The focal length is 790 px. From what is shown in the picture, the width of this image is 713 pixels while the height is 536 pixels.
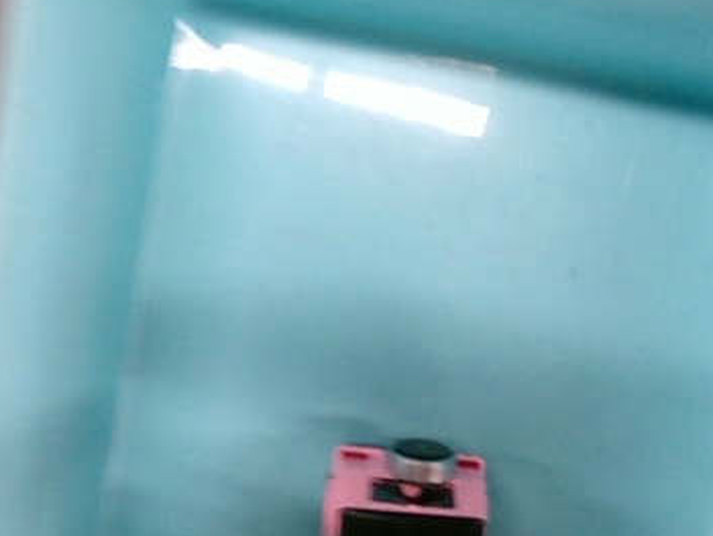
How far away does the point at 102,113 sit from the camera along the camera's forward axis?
0.727 ft

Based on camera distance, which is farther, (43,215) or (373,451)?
(373,451)

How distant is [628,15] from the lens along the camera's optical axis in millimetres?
196

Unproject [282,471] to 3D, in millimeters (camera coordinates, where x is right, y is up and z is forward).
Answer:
(-26, -72, 278)

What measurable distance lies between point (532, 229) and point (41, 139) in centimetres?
15.7

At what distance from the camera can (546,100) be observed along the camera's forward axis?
0.26m

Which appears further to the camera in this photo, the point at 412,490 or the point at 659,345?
the point at 659,345

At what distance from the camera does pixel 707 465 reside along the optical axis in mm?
274

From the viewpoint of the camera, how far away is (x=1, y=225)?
7.20 inches

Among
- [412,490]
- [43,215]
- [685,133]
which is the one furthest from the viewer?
[685,133]

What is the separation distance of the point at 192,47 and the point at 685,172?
0.557 ft

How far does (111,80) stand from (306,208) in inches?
3.04

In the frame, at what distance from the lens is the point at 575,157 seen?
0.27m

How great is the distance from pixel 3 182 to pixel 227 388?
119 millimetres

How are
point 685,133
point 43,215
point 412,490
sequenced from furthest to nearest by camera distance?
point 685,133, point 412,490, point 43,215

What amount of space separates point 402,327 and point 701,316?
10.3 centimetres

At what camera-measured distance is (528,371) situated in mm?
272

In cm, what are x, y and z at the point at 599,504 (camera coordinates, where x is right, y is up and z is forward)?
(8.7, -8.4, 27.6)

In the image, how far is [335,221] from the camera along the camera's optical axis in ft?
0.88

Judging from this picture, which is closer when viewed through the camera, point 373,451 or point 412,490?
point 412,490

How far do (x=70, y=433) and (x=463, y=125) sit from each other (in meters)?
0.16

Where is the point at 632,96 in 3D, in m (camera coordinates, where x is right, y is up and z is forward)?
(0.091, 0.056, 0.261)

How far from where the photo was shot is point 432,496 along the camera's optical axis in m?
0.24
